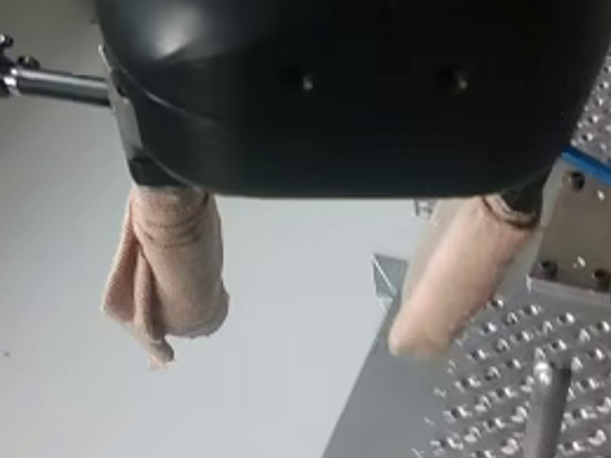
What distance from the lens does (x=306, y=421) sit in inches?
43.02

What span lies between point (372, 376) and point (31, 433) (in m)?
0.952

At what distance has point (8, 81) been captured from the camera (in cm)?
78.0

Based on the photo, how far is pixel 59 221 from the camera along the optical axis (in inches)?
60.84

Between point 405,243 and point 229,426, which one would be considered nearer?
point 405,243

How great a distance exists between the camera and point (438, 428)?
393 millimetres

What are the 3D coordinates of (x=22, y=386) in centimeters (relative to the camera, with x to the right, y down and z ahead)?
(-51.0, 28.3, 125.8)

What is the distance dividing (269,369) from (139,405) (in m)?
0.226

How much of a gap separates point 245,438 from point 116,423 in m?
0.231

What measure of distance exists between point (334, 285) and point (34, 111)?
3.410 feet

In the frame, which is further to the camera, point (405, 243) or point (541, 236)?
point (405, 243)

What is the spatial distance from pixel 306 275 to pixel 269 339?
0.146m

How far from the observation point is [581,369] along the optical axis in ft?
1.324

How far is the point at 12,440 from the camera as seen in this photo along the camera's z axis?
1182 millimetres

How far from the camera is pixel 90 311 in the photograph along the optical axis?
135.2 centimetres

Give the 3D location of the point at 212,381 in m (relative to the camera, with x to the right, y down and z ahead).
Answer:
(-0.156, 0.256, 1.180)

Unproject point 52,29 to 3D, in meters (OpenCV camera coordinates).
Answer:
(-0.737, -0.581, 2.095)

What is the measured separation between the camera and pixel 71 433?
1168 mm

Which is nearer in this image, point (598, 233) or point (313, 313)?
point (598, 233)

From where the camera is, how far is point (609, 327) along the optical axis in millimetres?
420

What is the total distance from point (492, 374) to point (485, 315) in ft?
0.128

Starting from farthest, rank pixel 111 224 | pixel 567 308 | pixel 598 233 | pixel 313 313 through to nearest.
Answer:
pixel 111 224
pixel 313 313
pixel 598 233
pixel 567 308

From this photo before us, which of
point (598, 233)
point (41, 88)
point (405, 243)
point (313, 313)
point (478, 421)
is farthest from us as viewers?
point (313, 313)
